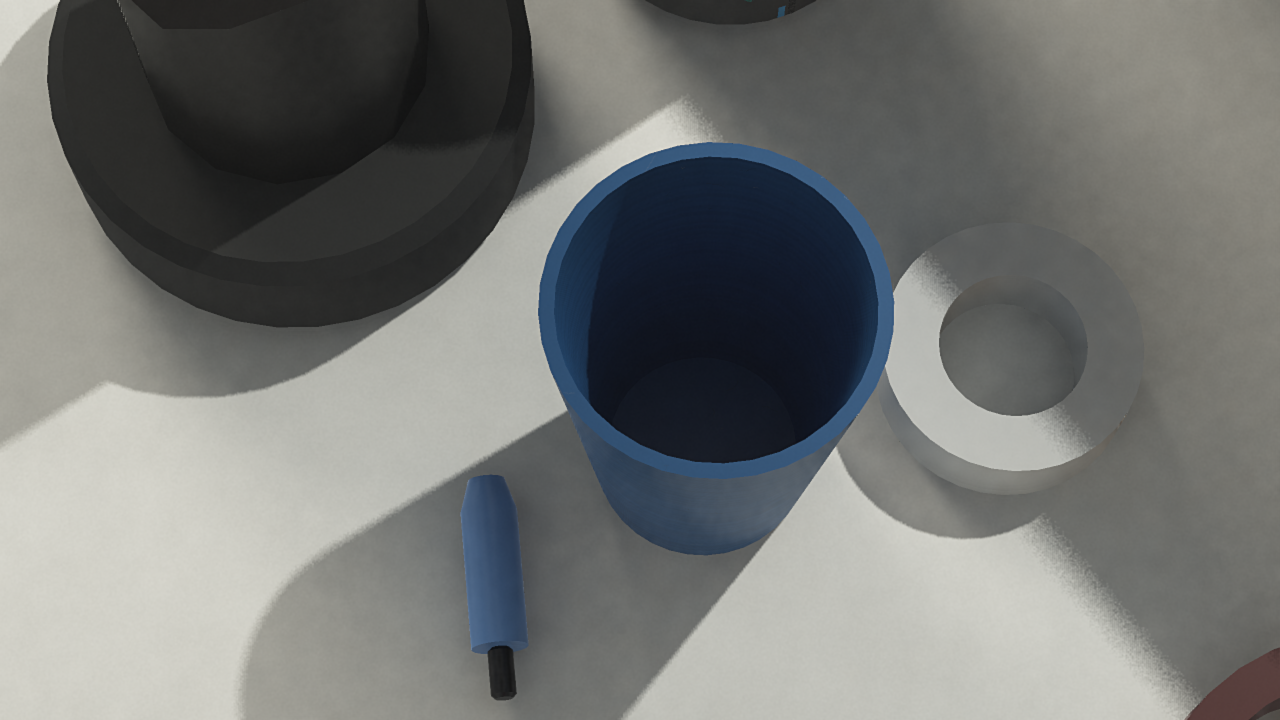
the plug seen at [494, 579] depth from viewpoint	0.612m
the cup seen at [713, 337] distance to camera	0.626m
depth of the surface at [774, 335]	0.613m
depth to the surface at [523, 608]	0.614m
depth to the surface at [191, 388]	0.637m
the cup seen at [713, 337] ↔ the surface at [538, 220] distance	0.053m
